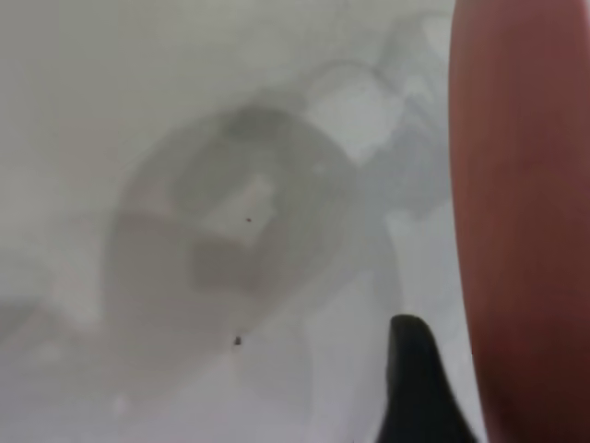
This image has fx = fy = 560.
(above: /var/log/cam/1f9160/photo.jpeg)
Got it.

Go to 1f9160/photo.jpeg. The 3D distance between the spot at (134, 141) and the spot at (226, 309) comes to 9.9 cm.
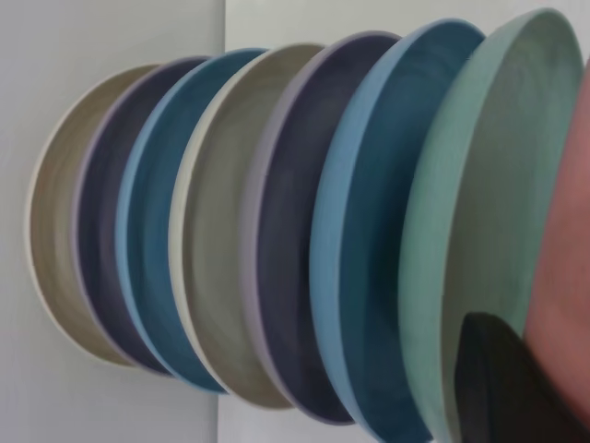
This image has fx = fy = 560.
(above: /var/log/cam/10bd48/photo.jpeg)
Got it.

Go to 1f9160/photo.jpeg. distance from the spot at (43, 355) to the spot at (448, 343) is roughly 24.9 cm
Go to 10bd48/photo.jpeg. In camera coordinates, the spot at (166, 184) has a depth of 29.3 cm.
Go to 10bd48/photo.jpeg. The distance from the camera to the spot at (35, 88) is 38.6 cm.
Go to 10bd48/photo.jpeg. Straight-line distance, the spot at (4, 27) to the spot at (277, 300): 27.5 cm.
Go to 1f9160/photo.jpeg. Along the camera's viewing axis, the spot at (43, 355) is 25.1 cm out.
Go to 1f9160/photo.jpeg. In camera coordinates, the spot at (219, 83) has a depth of 32.3 cm.
